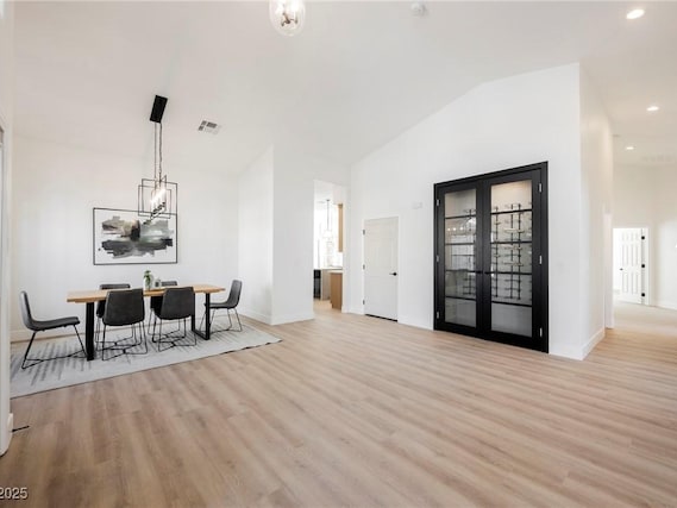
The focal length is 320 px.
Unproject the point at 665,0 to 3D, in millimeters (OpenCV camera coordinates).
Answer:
(3123, -2416, 3063)

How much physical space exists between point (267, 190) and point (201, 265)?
2173mm

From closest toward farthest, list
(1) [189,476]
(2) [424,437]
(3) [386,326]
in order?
1. (1) [189,476]
2. (2) [424,437]
3. (3) [386,326]

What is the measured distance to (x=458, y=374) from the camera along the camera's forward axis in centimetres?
358

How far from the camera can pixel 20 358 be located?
4142 millimetres

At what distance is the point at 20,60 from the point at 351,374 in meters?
5.05

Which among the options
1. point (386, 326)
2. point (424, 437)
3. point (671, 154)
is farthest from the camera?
point (671, 154)

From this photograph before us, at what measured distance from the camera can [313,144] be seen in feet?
20.6

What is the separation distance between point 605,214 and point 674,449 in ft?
15.1

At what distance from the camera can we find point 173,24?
3436mm

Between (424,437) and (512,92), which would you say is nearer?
(424,437)

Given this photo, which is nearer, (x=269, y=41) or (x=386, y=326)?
(x=269, y=41)

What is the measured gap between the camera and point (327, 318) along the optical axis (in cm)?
671

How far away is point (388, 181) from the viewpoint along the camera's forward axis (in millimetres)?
6584

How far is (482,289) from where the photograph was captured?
501cm

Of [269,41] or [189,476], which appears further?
[269,41]

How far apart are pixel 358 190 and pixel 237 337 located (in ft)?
13.1

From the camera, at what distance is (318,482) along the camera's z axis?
189 centimetres

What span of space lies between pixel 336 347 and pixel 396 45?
4.05 m

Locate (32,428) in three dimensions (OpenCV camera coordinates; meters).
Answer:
(-2.35, 1.35, 2.52)

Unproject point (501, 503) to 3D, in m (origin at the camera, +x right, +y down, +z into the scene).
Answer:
(0.86, 1.32, 1.71)

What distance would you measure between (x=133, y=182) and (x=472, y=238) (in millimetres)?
6100

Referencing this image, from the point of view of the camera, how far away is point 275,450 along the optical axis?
2.21m
